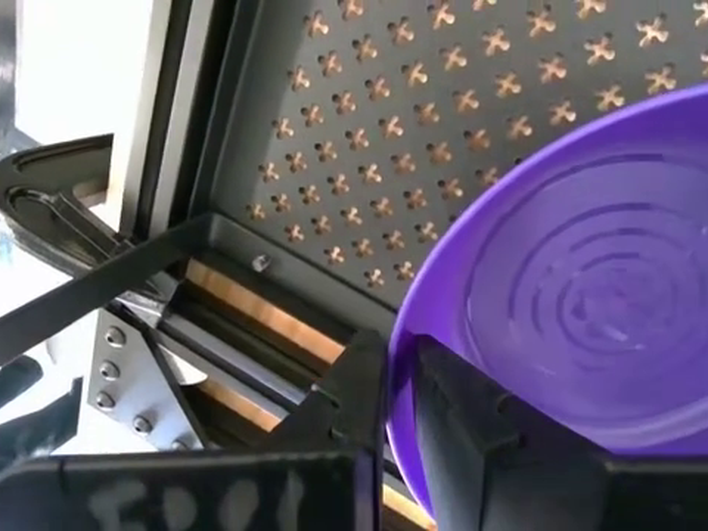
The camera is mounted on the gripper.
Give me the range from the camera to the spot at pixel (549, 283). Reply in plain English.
Its depth is about 12.7 cm.

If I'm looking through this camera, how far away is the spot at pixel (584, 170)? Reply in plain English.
Roughly 11.1 cm from the viewpoint.

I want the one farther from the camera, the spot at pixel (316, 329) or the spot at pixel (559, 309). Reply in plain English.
I'd go with the spot at pixel (316, 329).

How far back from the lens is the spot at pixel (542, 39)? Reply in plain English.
I'd estimate 11.9 cm.

